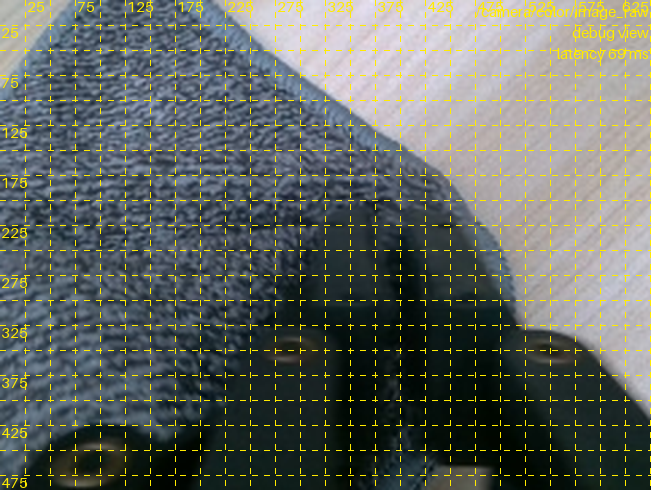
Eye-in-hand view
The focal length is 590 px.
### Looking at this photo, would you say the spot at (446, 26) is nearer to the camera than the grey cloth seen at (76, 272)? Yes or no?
no

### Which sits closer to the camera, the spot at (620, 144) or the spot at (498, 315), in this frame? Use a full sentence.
Of the spot at (620, 144) and the spot at (498, 315), the shallower in depth is the spot at (498, 315).

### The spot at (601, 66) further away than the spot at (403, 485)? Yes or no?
yes

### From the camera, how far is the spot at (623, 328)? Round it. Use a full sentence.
The range from the camera to the spot at (623, 328) is 0.11 metres.

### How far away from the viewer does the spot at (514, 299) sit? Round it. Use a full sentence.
The depth of the spot at (514, 299) is 0.12 metres.

